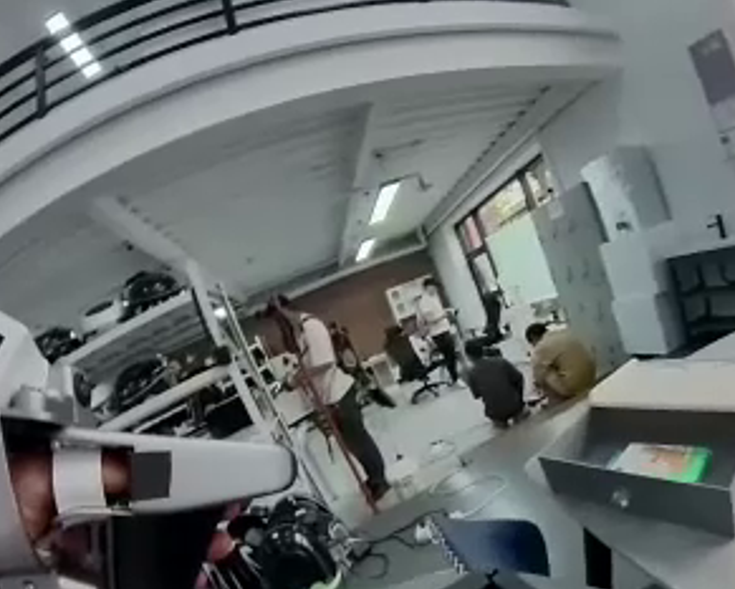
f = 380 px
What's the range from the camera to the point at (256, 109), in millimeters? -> It's about 2135 mm away.
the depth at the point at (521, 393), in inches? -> Estimated at 120.4 in.
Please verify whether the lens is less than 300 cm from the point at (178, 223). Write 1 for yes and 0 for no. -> 0
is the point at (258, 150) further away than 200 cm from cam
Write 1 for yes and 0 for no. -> 1
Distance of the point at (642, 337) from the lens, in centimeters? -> 247.2 cm, roughly.
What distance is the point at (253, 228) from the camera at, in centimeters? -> Approximately 444.1 cm.
